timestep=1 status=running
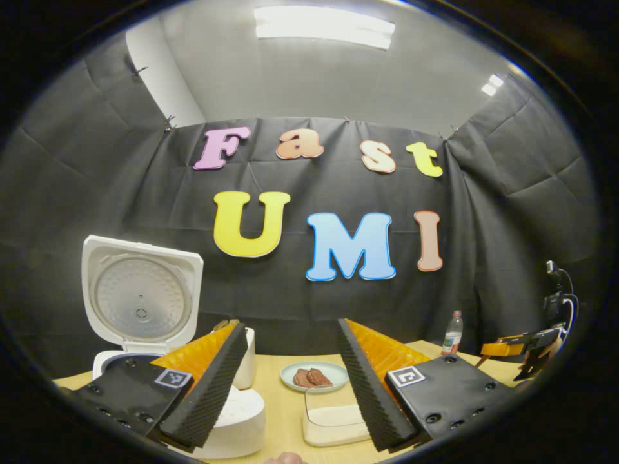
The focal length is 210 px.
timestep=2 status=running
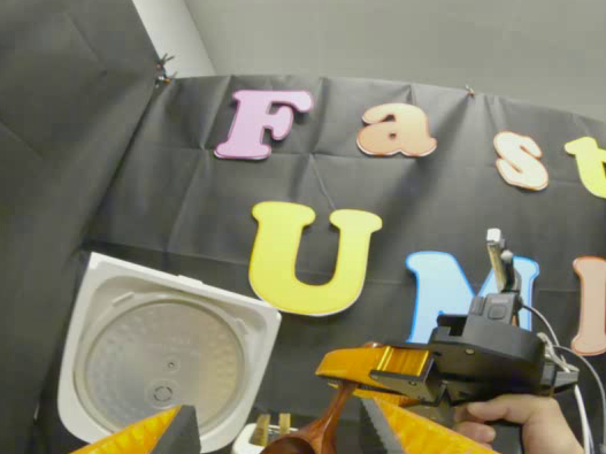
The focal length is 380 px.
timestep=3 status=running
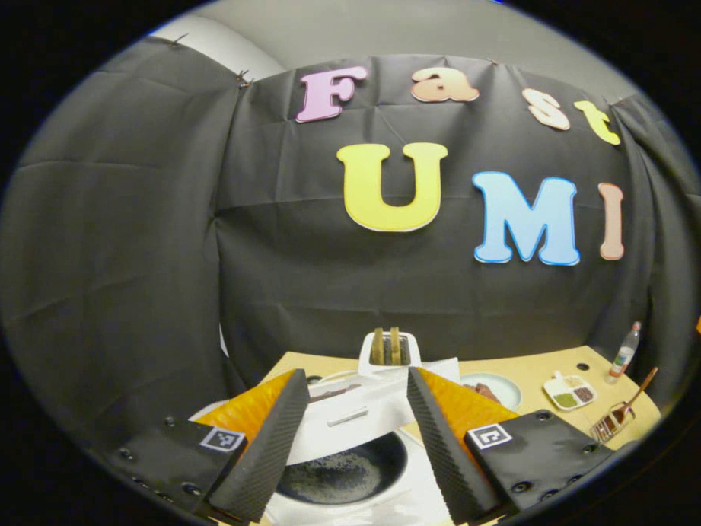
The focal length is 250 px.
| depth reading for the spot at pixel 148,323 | 0.535 m |
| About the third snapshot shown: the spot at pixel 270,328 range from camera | 0.850 m |
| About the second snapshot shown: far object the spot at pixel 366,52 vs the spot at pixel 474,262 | The spot at pixel 366,52 |
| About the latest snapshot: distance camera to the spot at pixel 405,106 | 0.657 m |
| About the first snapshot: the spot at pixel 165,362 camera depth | 0.068 m |
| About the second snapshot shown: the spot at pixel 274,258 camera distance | 0.938 m |
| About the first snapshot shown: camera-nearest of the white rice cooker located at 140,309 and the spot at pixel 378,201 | The white rice cooker located at 140,309 |
